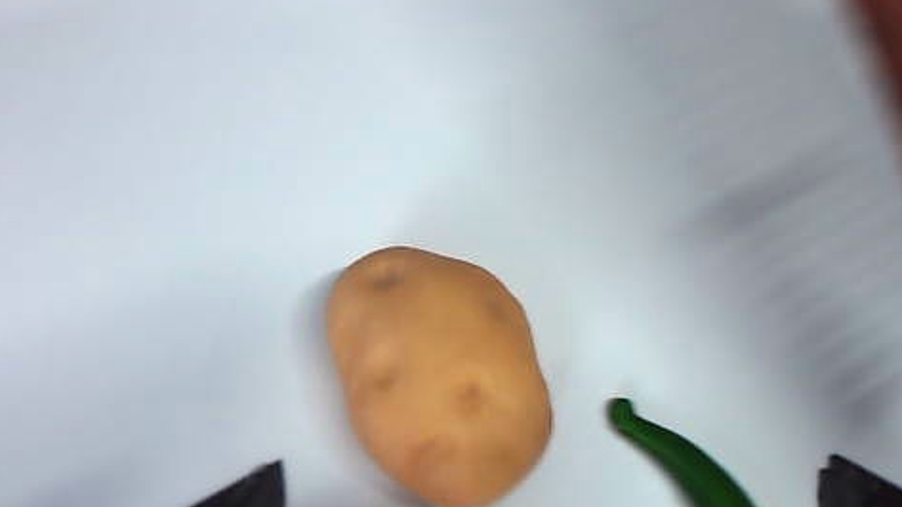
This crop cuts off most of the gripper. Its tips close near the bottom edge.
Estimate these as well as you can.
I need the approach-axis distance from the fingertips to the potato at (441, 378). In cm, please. 12.3 cm.
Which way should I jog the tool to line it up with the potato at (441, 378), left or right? Left.
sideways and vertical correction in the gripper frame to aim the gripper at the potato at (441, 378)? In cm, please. Left by 3.5 cm; down by 3.8 cm.
